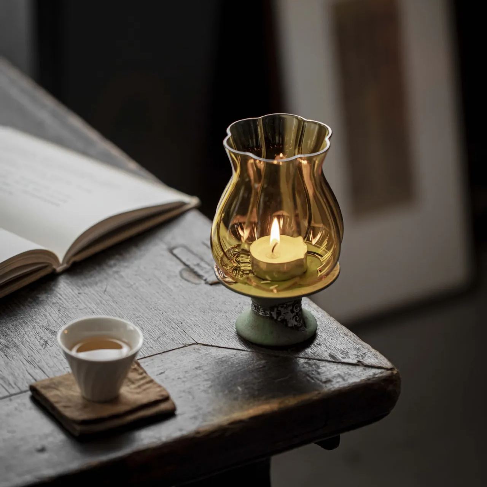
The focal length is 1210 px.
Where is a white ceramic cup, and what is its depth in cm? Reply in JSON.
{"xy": [95, 370], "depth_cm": 75.1}
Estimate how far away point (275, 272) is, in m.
0.816
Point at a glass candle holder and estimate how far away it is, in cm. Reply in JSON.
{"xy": [277, 224], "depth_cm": 83.0}
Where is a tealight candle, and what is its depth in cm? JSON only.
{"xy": [278, 255], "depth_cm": 82.2}
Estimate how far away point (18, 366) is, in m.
0.826
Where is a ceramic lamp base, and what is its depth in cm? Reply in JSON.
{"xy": [276, 323], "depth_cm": 83.4}
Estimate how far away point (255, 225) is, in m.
0.845
